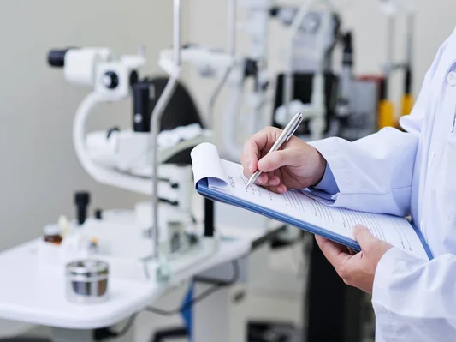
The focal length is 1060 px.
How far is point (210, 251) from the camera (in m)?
2.11
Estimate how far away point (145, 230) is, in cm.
202.5
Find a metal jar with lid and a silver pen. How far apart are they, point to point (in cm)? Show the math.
Metal jar with lid: pixel (86, 281), depth ~ 180.0 cm
Silver pen: pixel (281, 141), depth ~ 142.5 cm
Gap across the image ~ 39.3 cm
Depth gap = 180.0 - 142.5 = 37.5 cm
Straight-line distance = sqrt(gap across the image**2 + depth gap**2) = sqrt(39.3**2 + 37.5**2) = 54.3 cm
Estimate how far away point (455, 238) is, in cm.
135.4
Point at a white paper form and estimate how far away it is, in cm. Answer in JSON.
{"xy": [303, 204], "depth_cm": 139.3}
